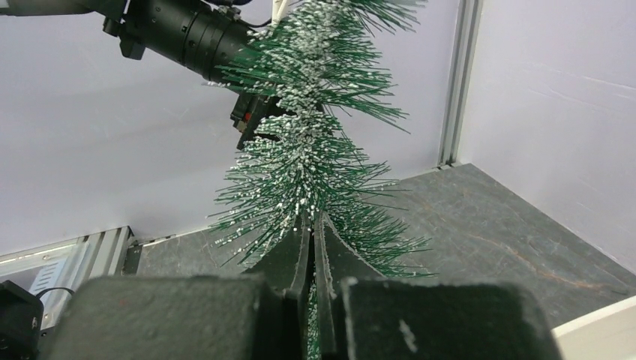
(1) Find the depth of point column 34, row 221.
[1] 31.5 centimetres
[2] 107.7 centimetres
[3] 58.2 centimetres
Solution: 3
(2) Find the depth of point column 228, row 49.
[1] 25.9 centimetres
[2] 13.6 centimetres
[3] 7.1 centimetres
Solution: 1
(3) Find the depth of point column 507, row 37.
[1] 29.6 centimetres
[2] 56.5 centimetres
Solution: 2
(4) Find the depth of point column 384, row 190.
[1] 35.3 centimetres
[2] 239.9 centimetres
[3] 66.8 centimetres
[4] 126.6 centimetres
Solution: 3
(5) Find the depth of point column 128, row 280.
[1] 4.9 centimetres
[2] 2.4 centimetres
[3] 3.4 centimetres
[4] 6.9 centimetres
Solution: 3
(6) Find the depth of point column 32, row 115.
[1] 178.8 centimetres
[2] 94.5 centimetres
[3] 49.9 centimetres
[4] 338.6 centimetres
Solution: 3
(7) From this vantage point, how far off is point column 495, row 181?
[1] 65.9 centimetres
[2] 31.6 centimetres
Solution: 1
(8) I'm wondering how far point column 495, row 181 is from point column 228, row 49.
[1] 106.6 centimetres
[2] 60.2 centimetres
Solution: 2
